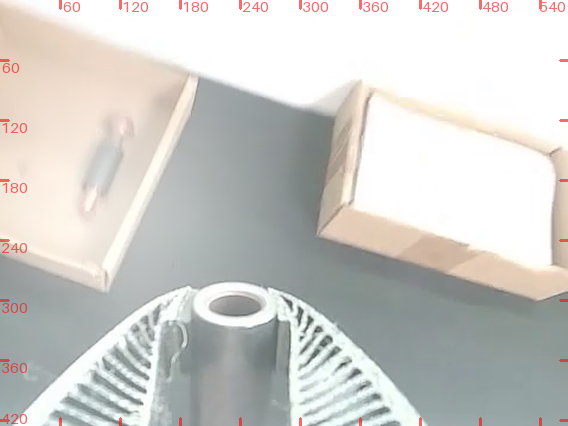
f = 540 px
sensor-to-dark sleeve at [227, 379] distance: 12.1 centimetres.
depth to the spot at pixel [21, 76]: 40.3 centimetres.
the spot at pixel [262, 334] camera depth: 11.9 centimetres.
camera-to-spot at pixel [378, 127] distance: 41.6 centimetres.
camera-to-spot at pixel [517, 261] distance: 39.5 centimetres.
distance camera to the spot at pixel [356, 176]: 38.9 centimetres.
